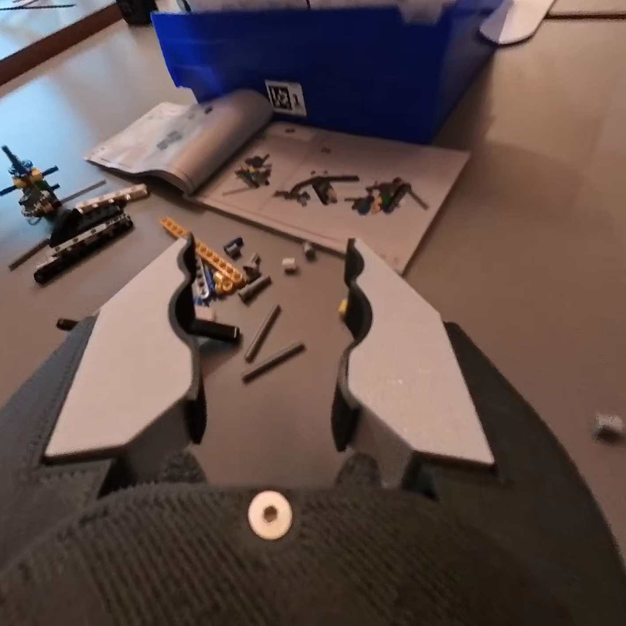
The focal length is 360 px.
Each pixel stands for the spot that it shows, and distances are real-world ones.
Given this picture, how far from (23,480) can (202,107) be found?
0.39 m

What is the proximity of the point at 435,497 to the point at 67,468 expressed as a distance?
6.0 cm

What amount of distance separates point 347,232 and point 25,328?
242 mm

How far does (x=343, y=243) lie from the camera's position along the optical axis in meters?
0.24

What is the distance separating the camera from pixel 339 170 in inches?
11.08

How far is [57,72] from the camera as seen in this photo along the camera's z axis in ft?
1.74

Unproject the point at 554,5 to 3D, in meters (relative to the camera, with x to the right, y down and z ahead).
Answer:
(0.264, -0.343, 0.385)

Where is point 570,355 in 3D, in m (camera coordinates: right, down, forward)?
(0.120, 0.017, 0.190)

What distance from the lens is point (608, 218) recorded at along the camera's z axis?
9.02 inches

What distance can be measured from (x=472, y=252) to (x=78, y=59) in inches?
29.39

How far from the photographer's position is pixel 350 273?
0.13m

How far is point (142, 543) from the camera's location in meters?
0.05

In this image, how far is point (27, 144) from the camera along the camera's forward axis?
0.40 m

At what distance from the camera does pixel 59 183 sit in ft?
1.11

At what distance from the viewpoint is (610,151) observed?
25.8 centimetres

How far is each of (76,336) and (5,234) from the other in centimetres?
33.6

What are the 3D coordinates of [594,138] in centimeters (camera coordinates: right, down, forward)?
(20.0, -12.9, 26.7)

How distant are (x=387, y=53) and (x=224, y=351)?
0.23 metres
